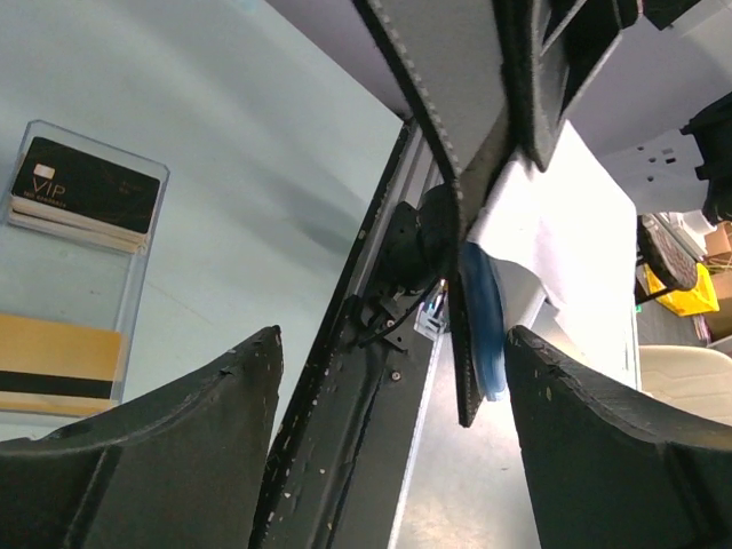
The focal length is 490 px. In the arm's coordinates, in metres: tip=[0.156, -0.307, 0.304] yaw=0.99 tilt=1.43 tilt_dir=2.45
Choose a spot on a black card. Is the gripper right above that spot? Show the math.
Black card: pixel (68, 180)
Going straight down, the gripper lands at: (145, 466)
Offset right in the picture ≈ -0.107 m
Offset up in the picture ≈ 0.178 m
Picture right, in the arm's axes = (cos(yaw), sin(yaw)) = (cos(0.99), sin(0.99)) = (0.549, 0.836)
Picture up, in the arm's axes = (-sin(yaw), cos(yaw)) = (-0.836, 0.549)
Move = offset right * picture right + offset up * picture up = -0.107 * (0.549, 0.836) + 0.178 * (-0.836, 0.549) = (-0.208, 0.008) m
Goal = tip + move = (0.156, -0.307) + (-0.208, 0.008) = (-0.052, -0.299) m
Length of the move = sqrt((-0.208)^2 + 0.008^2) = 0.208 m
Lined up (within 0.02 m)? 0.208 >= 0.02, so no
